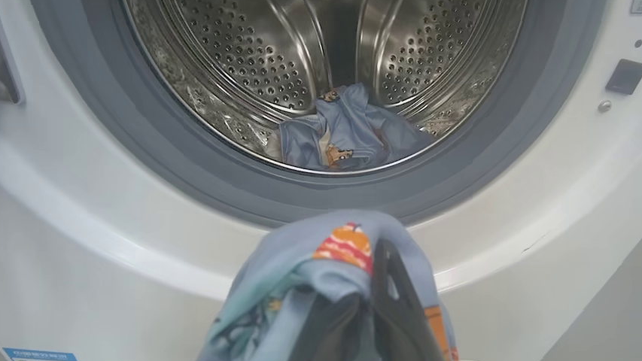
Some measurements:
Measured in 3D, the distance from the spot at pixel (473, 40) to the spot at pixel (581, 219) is 30 cm.
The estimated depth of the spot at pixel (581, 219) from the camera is 27 cm.
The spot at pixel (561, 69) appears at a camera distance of 22 cm.
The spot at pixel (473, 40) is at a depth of 47 cm.
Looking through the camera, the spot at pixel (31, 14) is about 21 cm away.
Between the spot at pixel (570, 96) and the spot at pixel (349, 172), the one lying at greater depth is the spot at pixel (349, 172).
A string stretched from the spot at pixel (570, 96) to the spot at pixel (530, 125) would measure 3 cm.
